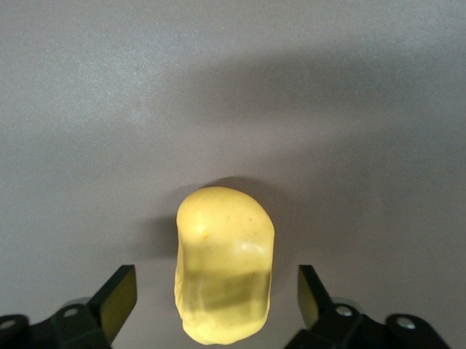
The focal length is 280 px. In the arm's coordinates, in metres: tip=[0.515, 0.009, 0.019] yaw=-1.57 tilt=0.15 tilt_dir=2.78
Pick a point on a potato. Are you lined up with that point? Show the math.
Potato: pixel (224, 254)
Going straight down, the gripper lands at: (217, 284)
Error right in the picture: about 0.006 m
Error up in the picture: about 0.028 m
Picture right, in the arm's axes = (cos(yaw), sin(yaw)) = (cos(-1.57), sin(-1.57)) = (0.001, -1.000)
Picture up, in the arm's axes = (-sin(yaw), cos(yaw)) = (1.000, 0.001)
Move = error right * picture right + error up * picture up = 0.006 * (0.001, -1.000) + 0.028 * (1.000, 0.001) = (0.028, -0.006) m
New position = tip + move = (0.515, 0.009) + (0.028, -0.006) = (0.543, 0.003) m
Length of the move = sqrt(0.028^2 + (-0.006)^2) = 0.029 m
Lined up (within 0.02 m)? 0.029 >= 0.02, so no
